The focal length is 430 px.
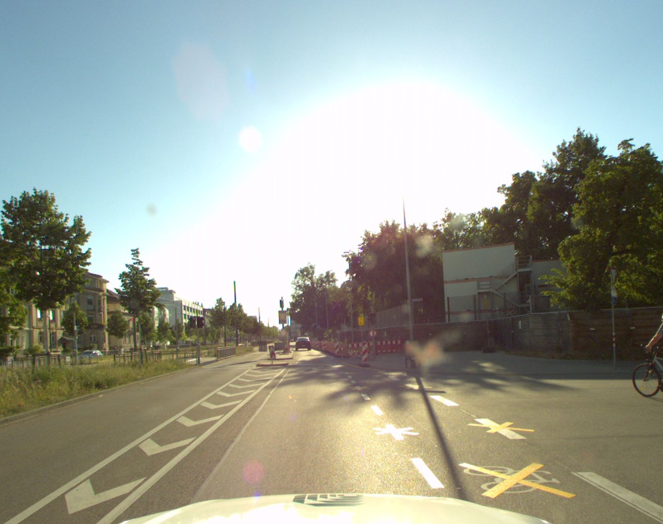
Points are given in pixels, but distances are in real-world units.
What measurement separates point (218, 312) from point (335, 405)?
116ft

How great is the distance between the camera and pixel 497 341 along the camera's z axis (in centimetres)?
3003

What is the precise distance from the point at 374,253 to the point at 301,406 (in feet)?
156

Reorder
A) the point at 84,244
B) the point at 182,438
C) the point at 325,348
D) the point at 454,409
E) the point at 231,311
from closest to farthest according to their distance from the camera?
the point at 182,438 < the point at 454,409 < the point at 84,244 < the point at 325,348 < the point at 231,311

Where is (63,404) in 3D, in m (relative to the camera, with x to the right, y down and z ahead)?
(-6.40, 3.34, 9.69)

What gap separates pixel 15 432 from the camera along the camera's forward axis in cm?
717

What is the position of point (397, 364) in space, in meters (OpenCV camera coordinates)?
(3.53, 5.45, 22.65)

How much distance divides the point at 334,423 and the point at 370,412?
1.30m

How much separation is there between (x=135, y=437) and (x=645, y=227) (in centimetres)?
1974

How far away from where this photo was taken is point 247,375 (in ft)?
59.0

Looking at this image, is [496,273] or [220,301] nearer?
[496,273]

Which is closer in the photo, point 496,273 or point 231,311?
point 496,273

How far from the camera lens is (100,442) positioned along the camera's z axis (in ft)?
20.4

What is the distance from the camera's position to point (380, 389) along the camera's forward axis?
38.9 ft

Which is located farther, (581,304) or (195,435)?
(581,304)

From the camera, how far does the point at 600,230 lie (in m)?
18.4

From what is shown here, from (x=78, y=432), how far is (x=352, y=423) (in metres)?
4.81

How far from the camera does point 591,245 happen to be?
20.2 m

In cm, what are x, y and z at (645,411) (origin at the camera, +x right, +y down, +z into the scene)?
(563, 265, 749)

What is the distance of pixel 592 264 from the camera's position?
63.5ft

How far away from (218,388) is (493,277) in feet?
94.2

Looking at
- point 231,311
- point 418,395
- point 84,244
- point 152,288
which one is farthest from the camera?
point 231,311

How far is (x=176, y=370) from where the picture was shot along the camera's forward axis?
834 inches
